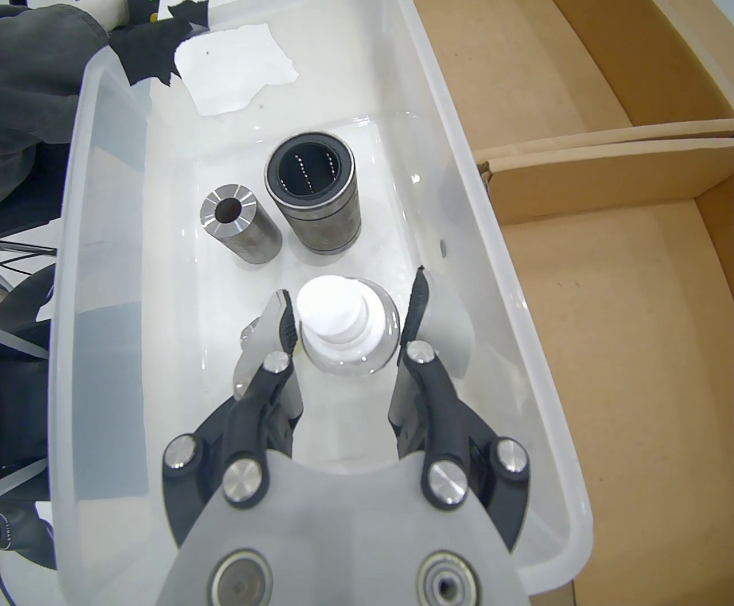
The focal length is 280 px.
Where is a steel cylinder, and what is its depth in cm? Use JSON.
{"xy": [243, 228], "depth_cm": 16.9}
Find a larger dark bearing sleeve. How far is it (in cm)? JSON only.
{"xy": [320, 201], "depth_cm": 14.6}
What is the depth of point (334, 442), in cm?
18.6
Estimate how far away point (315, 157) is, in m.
0.163
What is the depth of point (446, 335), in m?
0.099
